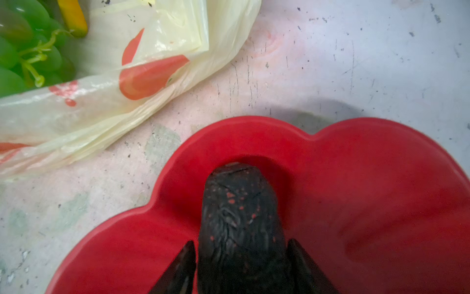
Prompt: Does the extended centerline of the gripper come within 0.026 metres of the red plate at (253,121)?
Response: No

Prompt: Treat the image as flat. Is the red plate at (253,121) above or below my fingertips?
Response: Above

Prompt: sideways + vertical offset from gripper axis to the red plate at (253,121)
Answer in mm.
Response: right by 8, up by 63

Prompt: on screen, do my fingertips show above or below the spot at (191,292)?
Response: Above

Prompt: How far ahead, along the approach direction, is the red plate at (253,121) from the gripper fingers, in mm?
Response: 20

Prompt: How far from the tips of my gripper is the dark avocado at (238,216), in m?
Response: 0.035

